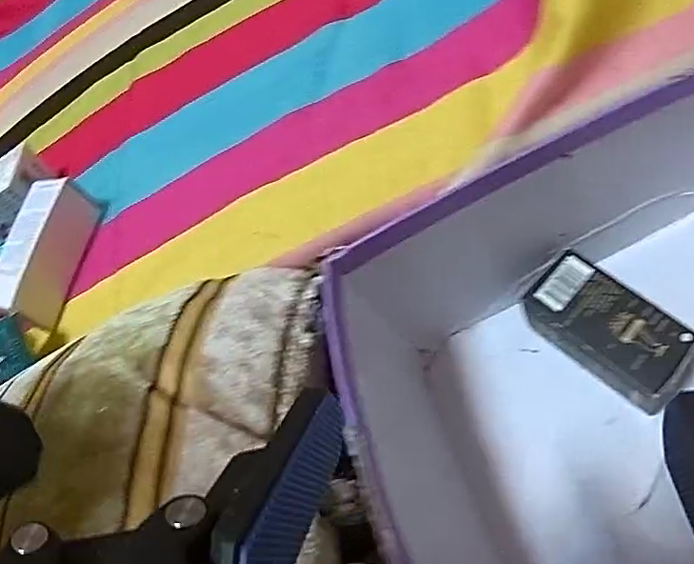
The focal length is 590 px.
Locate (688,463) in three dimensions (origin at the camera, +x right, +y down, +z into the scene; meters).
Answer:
(0.058, 0.034, 0.087)

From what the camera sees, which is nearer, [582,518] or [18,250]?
[582,518]

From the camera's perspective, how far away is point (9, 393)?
21.9 cm

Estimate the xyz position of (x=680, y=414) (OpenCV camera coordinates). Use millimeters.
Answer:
(60, 26, 93)

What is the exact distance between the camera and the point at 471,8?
0.274 metres

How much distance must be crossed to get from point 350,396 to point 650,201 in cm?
18.6

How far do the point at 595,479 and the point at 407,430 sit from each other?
0.098m

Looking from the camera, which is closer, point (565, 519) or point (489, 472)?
point (565, 519)

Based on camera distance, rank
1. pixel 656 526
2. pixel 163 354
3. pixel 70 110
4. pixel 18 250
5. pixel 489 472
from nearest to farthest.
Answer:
pixel 163 354, pixel 656 526, pixel 489 472, pixel 18 250, pixel 70 110

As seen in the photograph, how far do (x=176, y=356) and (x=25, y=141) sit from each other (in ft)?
1.208

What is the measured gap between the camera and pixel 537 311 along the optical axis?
264mm

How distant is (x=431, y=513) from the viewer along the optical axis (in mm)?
213

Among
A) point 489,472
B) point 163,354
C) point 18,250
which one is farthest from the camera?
point 18,250

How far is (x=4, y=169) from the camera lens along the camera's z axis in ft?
1.149

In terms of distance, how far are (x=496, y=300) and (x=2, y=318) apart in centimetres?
26.3

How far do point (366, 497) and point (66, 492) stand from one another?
0.097 meters

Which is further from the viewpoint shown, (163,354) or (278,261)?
(278,261)

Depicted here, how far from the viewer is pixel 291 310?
9.13 inches

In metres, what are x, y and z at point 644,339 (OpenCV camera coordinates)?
(0.131, 0.027, 0.235)

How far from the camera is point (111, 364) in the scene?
0.199m

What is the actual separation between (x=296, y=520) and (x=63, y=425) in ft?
0.406

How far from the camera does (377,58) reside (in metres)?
0.295

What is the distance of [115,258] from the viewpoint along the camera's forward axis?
31.2 centimetres
